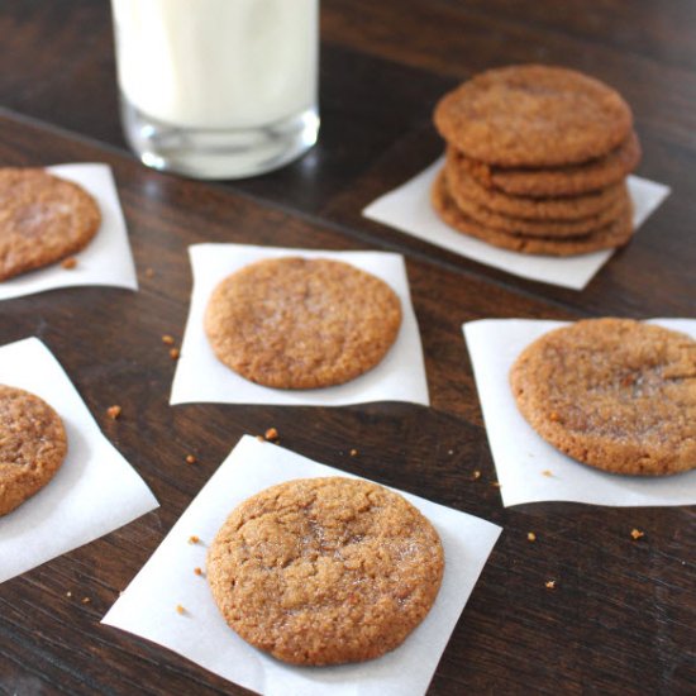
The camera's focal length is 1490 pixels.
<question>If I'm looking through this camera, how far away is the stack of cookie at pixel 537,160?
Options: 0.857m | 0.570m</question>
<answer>0.570m</answer>
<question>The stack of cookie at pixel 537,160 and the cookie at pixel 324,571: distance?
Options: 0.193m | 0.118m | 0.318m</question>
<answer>0.193m</answer>
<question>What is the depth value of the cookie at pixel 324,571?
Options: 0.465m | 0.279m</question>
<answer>0.465m</answer>
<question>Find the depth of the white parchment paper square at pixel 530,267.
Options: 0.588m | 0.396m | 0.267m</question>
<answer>0.588m</answer>
